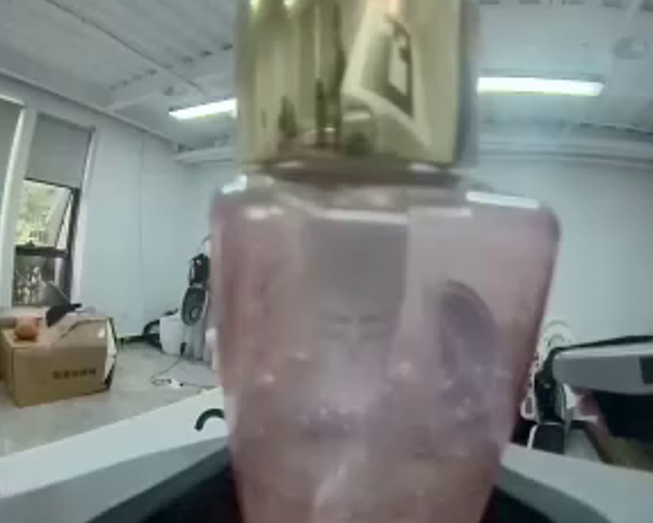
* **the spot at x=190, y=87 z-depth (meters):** 3.15
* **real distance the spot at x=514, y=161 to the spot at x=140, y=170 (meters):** 4.51
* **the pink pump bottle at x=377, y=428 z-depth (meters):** 0.08
